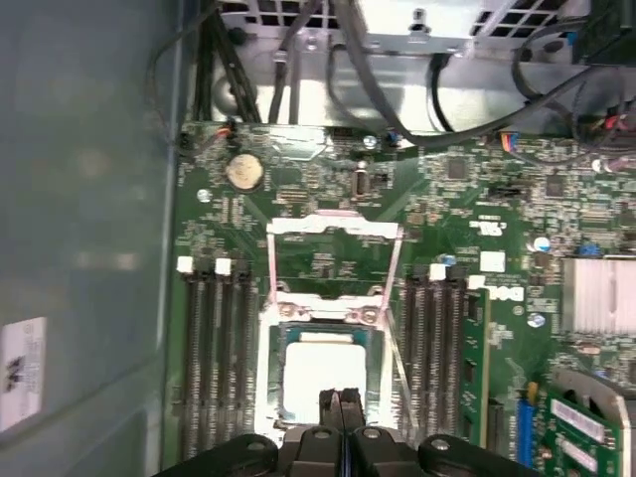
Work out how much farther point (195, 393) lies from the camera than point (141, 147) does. Point (195, 393) sits 3.6 cm further back.
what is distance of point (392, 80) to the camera Estimated at 24.6 cm.
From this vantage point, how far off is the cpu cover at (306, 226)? It's about 22.4 cm away.
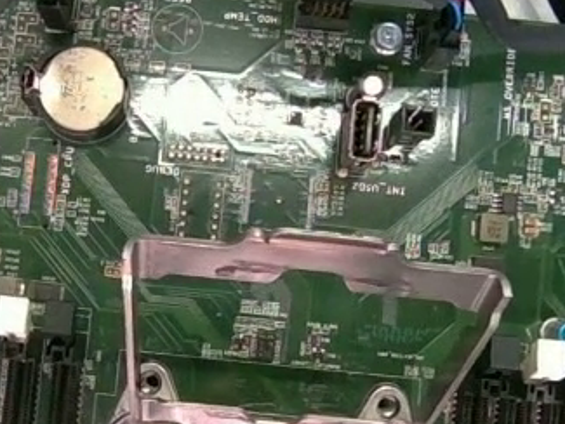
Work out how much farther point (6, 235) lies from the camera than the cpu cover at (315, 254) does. Point (6, 235) sits 5.1 cm further back.
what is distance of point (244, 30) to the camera Estimated at 17.2 cm.
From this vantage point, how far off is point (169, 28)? It's about 17.0 cm away.
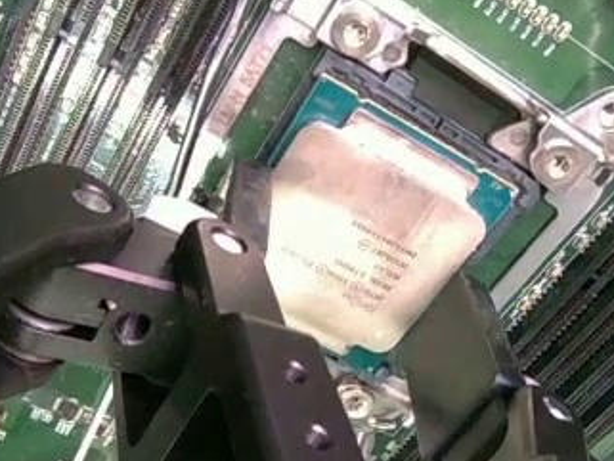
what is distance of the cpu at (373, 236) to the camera Estimated at 14.9 cm.
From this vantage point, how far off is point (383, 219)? It's about 14.7 cm away.
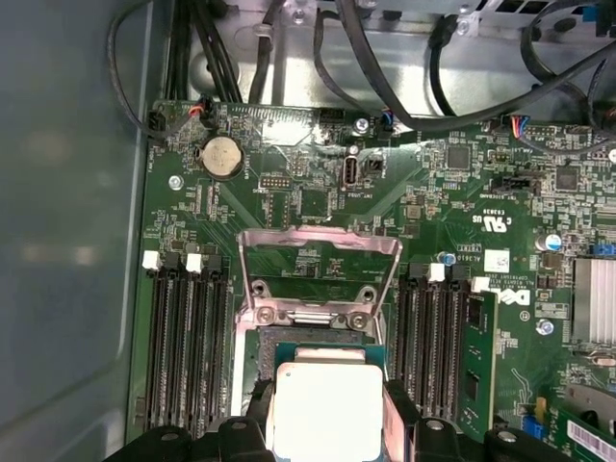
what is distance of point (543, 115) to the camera Estimated at 21.3 cm.
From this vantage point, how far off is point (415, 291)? It's about 19.1 cm away.
